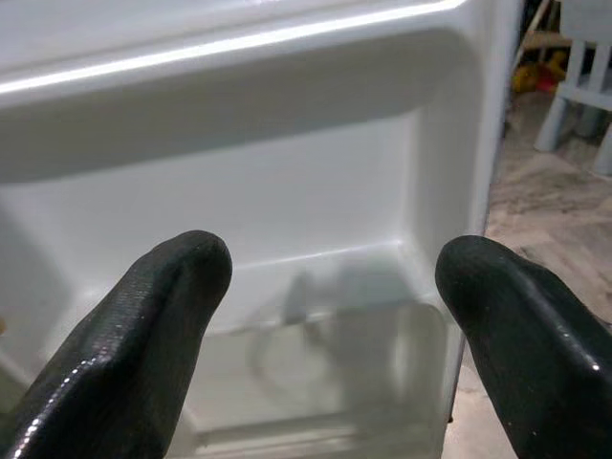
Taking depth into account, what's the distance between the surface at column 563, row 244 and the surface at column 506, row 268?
That's roughly 127.2 centimeters.
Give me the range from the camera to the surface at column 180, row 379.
The surface at column 180, row 379 sits about 7.5 centimeters away.
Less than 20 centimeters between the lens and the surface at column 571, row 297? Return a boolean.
True
